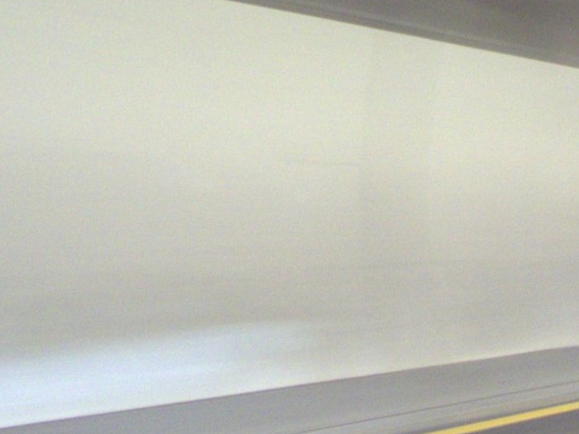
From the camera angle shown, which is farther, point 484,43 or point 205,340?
point 484,43

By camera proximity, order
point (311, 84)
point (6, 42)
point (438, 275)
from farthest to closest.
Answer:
point (438, 275) → point (311, 84) → point (6, 42)

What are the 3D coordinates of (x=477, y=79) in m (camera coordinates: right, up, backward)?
(1.87, 1.32, -8.06)

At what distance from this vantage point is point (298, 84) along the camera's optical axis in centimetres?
707

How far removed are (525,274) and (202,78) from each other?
3.94 m

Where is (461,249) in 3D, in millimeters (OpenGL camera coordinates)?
(1710, -312, -8037)

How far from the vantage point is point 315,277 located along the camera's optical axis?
710 cm

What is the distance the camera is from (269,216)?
6993mm

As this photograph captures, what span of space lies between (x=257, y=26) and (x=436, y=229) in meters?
2.57

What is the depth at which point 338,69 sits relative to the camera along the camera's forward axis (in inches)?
286

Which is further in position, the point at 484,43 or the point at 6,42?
the point at 484,43

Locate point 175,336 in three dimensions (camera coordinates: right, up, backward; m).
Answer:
(-0.83, -0.86, -6.36)

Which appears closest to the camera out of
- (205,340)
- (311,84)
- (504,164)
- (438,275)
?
(205,340)

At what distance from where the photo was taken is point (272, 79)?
6927 mm

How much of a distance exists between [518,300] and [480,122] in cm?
181

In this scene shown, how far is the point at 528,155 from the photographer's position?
8584 millimetres

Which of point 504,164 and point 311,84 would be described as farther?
point 504,164

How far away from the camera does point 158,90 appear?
649cm

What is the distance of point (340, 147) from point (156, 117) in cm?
167

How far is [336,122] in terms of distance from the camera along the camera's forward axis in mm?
7308

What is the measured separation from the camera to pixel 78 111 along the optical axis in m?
6.24

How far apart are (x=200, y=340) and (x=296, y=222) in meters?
1.31

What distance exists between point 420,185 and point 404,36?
1.35 m
